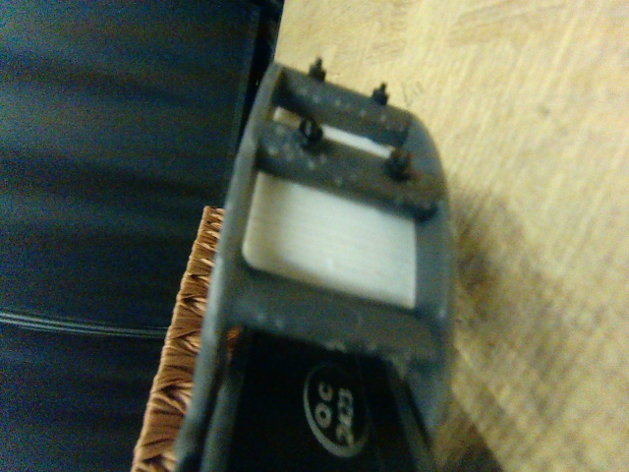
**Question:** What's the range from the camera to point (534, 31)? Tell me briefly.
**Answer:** Roughly 0.069 m.

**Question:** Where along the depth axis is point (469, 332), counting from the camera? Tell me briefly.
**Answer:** Roughly 0.074 m.

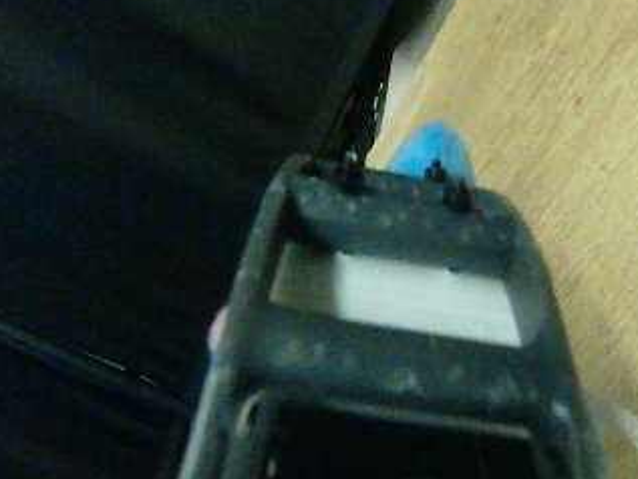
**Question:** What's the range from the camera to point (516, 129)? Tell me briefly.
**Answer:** Roughly 0.340 m.

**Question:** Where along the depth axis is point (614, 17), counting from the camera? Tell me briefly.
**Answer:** Roughly 0.290 m.

